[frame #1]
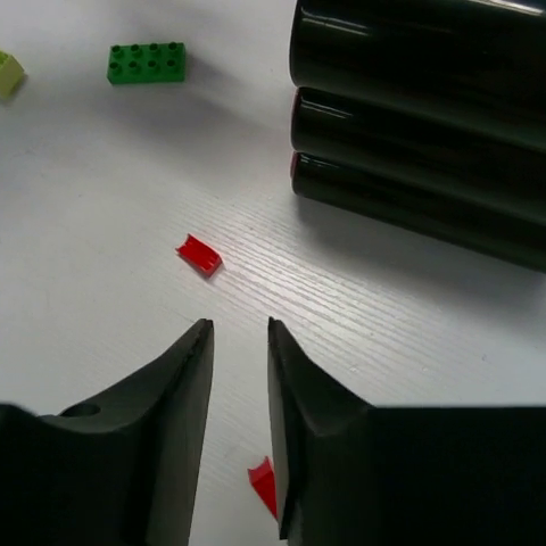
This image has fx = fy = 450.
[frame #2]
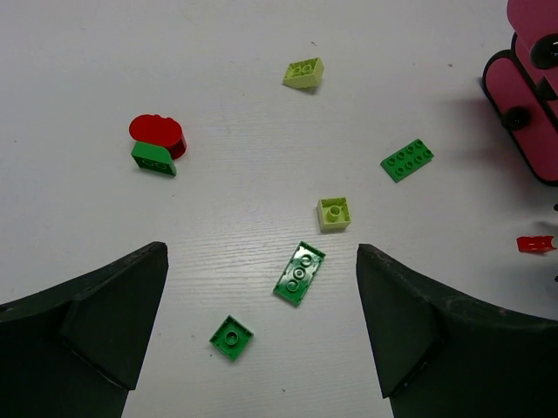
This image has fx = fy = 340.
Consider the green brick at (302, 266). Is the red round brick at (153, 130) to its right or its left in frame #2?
Left
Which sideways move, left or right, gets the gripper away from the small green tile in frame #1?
Right
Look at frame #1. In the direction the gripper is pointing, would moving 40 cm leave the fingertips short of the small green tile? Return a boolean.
False
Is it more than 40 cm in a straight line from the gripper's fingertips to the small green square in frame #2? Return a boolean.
False
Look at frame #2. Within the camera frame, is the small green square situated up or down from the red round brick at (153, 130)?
Down
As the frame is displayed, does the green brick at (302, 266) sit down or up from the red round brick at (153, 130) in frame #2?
Down
